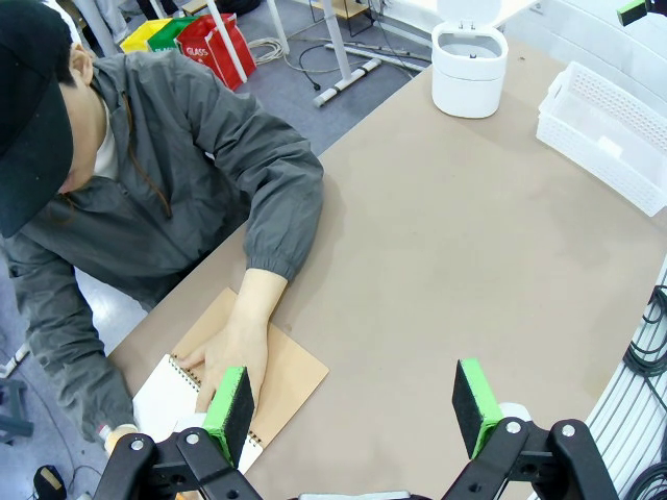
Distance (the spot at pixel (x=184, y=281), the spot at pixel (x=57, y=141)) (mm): 365
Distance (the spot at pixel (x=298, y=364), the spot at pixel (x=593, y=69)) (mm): 1983
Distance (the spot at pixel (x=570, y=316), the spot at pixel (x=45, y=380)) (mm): 2190
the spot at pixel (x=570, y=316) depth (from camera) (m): 0.456
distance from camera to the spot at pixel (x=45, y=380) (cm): 149.1
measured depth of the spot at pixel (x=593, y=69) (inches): 55.8
